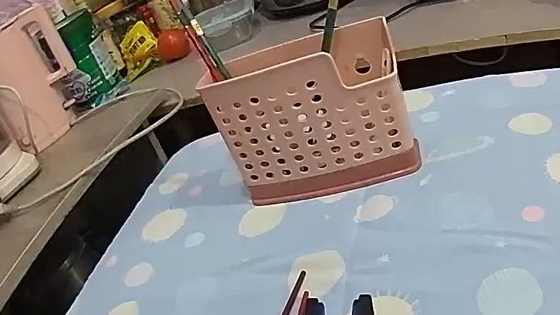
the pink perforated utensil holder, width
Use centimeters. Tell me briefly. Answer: The pink perforated utensil holder measures 18.3 centimetres across.
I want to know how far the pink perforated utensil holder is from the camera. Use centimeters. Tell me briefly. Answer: In camera coordinates, the pink perforated utensil holder has a depth of 42.7 centimetres.
